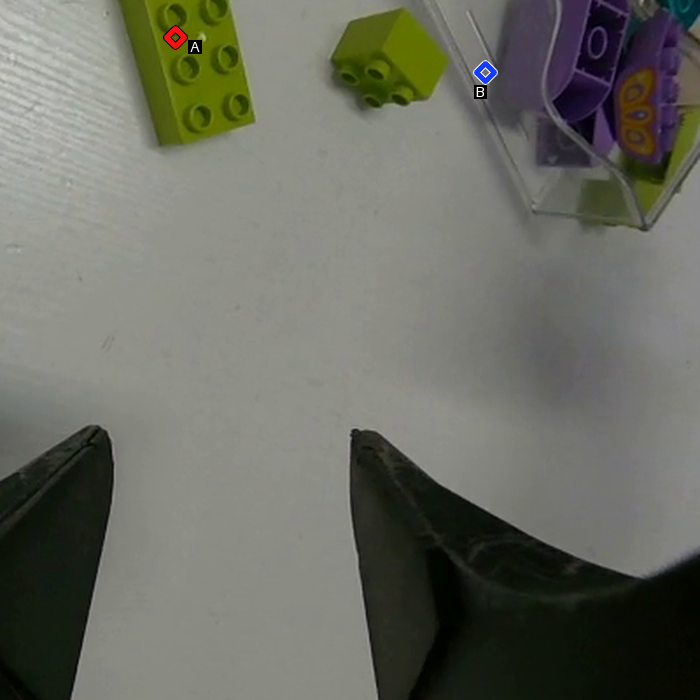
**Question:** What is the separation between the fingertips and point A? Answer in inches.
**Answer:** 5.8

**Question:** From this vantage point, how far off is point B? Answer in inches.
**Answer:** 13.0

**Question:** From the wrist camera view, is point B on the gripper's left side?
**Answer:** No

